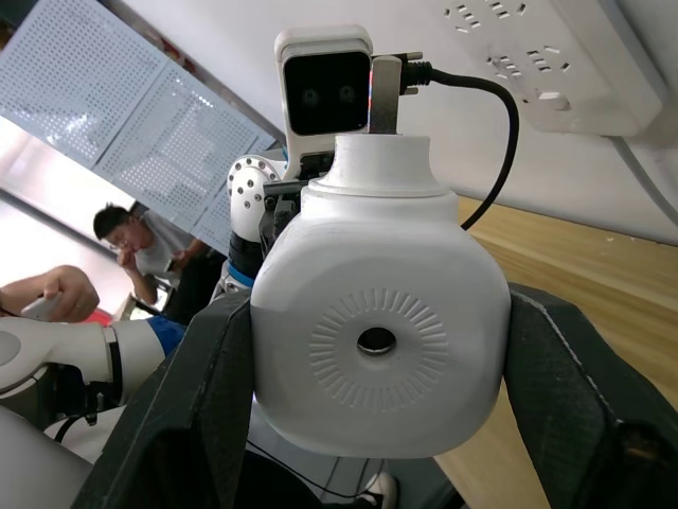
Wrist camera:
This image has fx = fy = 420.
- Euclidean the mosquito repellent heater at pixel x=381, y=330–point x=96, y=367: 29.1 cm
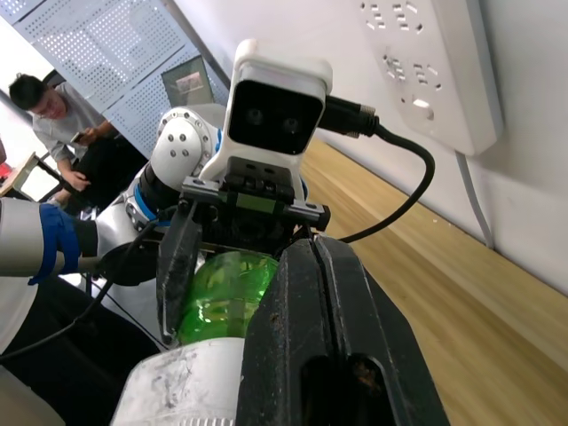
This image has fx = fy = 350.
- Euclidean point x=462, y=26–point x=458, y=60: 1.8 cm
